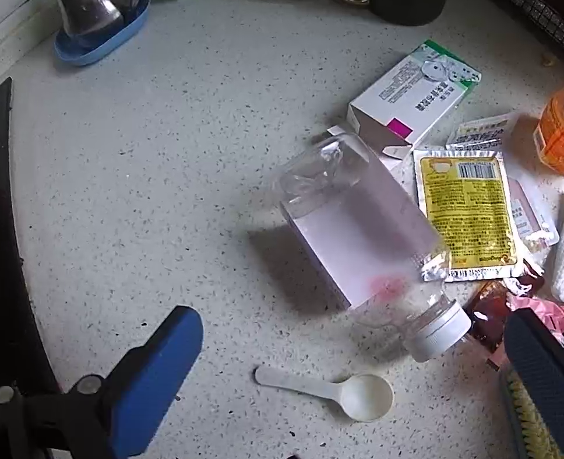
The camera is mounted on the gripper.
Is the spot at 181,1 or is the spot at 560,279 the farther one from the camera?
The spot at 181,1.
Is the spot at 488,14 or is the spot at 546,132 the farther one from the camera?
The spot at 488,14.
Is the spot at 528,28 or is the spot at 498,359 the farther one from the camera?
The spot at 528,28.
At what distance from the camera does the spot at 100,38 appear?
31.3cm.
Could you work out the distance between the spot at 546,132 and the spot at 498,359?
17.6cm.
